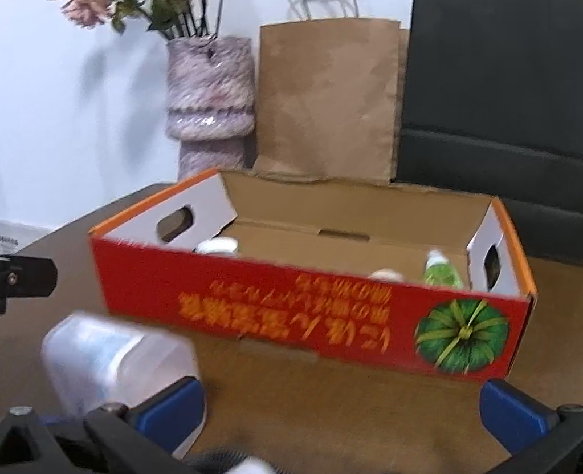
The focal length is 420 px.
What distance is the point at [582, 327] from the camera at?
(a) 169 mm
(b) 310 mm
(b)
From where the camera is, is the point at [192, 240] the more distant one compared to the point at [31, 125]?
(a) No
(b) Yes
(a)
Report the depth value at the point at [203, 195].
(a) 482 mm
(b) 843 mm
(c) 276 mm
(d) 1475 mm
(a)
Find the depth of the point at [183, 45].
(a) 150 mm
(b) 283 mm
(c) 532 mm
(d) 1000 mm
(c)
Is the separation between the point at [232, 317] and the camera under 700 mm?
(a) Yes
(b) No
(a)
I'd like the distance from the camera to the point at [325, 217].
(a) 498 mm
(b) 160 mm
(c) 282 mm
(a)
Give an estimate of the distance between the point at [203, 195] and the point at [31, 125].
(a) 1353 mm
(b) 743 mm
(b)
